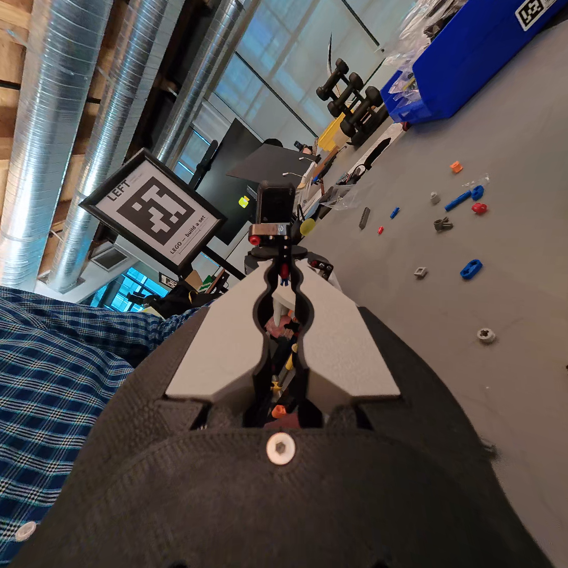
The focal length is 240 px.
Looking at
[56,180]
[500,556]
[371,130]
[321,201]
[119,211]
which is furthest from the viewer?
[56,180]

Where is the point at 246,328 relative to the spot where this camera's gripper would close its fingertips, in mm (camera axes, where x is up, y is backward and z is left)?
(-31, 68, 14)

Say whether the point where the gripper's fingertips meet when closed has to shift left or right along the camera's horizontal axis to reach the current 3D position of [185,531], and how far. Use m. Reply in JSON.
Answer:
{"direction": "left", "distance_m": 0.017}

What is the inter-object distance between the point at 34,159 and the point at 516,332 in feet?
12.30

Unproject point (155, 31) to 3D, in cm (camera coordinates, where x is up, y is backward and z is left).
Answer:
(257.9, -243.4, 131.0)

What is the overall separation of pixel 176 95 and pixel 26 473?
206.99 inches

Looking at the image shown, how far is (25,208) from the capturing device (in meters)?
2.71

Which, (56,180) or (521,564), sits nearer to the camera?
(521,564)

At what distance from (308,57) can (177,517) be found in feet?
18.10

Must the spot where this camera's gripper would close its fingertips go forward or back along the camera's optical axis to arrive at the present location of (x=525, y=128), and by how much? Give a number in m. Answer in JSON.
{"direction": "forward", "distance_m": 0.072}

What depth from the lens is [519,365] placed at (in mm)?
117

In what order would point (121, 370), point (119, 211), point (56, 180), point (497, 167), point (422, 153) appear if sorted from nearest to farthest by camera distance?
point (497, 167)
point (121, 370)
point (422, 153)
point (119, 211)
point (56, 180)

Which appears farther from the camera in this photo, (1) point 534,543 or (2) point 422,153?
(2) point 422,153

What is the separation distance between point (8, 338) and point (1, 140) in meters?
3.98

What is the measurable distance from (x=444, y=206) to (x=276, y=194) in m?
0.18

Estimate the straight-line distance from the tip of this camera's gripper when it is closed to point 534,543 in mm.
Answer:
133

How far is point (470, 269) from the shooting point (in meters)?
0.17

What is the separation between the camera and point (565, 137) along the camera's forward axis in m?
0.18

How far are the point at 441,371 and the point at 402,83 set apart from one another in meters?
0.59

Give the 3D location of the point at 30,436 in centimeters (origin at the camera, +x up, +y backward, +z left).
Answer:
(-13.5, -21.1, 22.4)

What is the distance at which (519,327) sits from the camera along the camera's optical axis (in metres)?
0.13

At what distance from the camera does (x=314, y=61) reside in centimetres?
400.2

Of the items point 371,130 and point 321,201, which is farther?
point 371,130

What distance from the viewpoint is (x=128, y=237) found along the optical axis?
2.231 feet

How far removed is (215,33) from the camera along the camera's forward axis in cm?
337.8

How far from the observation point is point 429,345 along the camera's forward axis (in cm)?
16.3

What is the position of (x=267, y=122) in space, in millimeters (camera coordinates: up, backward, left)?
(3034, -4472, 314)
